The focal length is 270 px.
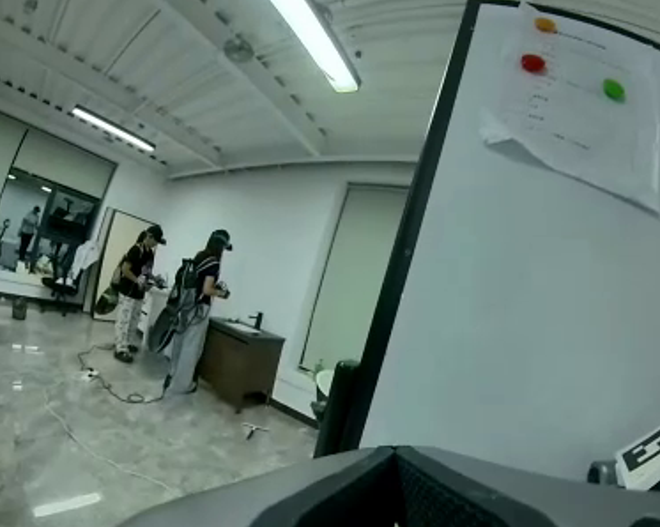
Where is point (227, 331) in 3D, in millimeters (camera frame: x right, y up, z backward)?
(-1049, -650, -2633)

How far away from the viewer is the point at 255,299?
3270mm

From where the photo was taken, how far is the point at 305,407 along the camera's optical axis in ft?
8.485

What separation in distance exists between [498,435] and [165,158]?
5901 mm

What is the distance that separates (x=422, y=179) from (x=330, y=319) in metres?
2.629

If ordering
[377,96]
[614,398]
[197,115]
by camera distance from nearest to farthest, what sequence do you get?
[614,398]
[377,96]
[197,115]

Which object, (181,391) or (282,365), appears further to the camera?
(282,365)

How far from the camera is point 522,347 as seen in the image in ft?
0.592

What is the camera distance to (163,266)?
449.1cm

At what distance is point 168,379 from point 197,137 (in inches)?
128.68

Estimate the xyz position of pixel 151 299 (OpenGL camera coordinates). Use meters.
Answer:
(-2.494, -0.406, -3.517)

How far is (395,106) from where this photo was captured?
2.198 meters

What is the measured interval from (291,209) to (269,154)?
895 mm

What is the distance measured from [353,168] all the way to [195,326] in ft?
7.694

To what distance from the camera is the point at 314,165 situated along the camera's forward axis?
3390mm

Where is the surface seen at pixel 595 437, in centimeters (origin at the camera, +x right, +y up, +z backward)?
(22.5, -14.4, -12.5)

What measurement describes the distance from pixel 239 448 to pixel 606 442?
2304mm

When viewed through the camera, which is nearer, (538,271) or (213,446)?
(538,271)

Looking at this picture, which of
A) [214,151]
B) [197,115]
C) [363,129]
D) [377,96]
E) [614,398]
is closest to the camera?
[614,398]

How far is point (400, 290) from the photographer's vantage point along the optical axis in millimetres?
240

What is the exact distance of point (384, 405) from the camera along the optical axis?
0.220 meters

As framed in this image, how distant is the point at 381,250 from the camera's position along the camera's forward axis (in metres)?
2.727

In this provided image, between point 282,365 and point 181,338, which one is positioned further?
point 282,365
